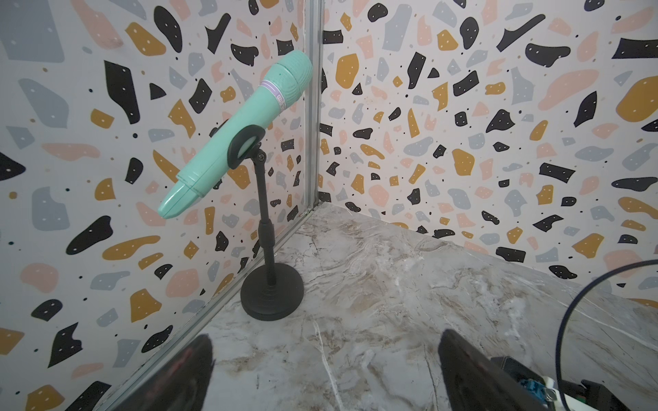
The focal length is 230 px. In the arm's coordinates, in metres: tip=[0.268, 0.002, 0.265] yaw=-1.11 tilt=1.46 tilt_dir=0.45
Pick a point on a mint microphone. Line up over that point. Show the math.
Mint microphone: pixel (277, 93)
Where the gripper would land: below the image
Offset right in the image: about -0.058 m
Offset up in the image: about 0.232 m
Image right, in the arm's axes = (cos(yaw), sin(yaw)) = (cos(-1.11), sin(-1.11)) = (0.445, -0.896)
Image up, in the arm's axes = (-sin(yaw), cos(yaw)) = (0.896, 0.445)
Move = offset right * image right + offset up * image up = -0.058 * (0.445, -0.896) + 0.232 * (0.896, 0.445) = (0.182, 0.155) m
Target = tip + move = (0.268, 0.002) + (0.182, 0.155) = (0.450, 0.157) m
Length of the move = sqrt(0.182^2 + 0.155^2) = 0.239 m
Lined up already (within 0.02 m)? 0.239 >= 0.02, so no
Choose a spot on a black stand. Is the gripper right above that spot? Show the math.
Black stand: pixel (272, 286)
Where the gripper would land: below the image
Offset right in the image: about -0.077 m
Offset up in the image: about 0.227 m
Image right, in the arm's axes = (cos(yaw), sin(yaw)) = (cos(-1.11), sin(-1.11)) = (0.445, -0.896)
Image up, in the arm's axes = (-sin(yaw), cos(yaw)) = (0.896, 0.445)
Move = offset right * image right + offset up * image up = -0.077 * (0.445, -0.896) + 0.227 * (0.896, 0.445) = (0.169, 0.170) m
Target = tip + move = (0.268, 0.002) + (0.169, 0.170) = (0.437, 0.172) m
Length of the move = sqrt(0.169^2 + 0.170^2) = 0.240 m
Lined up (within 0.02 m)? 0.240 >= 0.02, so no
